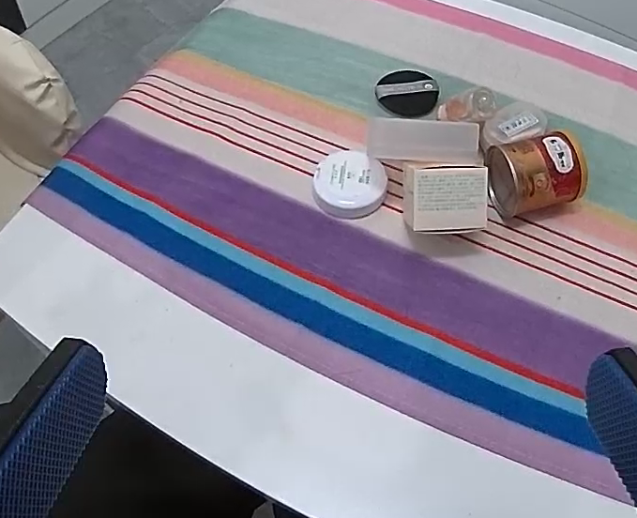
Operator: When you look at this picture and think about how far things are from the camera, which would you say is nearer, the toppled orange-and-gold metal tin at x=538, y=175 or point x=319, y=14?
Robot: The toppled orange-and-gold metal tin at x=538, y=175 sits closer.
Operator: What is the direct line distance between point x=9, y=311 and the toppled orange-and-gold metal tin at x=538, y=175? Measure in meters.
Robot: Roughly 0.404 m.
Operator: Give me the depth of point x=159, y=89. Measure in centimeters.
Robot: It's about 51.5 cm away.
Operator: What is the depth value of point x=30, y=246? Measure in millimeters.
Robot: The depth is 427 mm.
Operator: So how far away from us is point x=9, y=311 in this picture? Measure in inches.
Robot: The camera is 15.6 in from point x=9, y=311.
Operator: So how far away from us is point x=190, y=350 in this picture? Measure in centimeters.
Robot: It's 37.9 cm away.
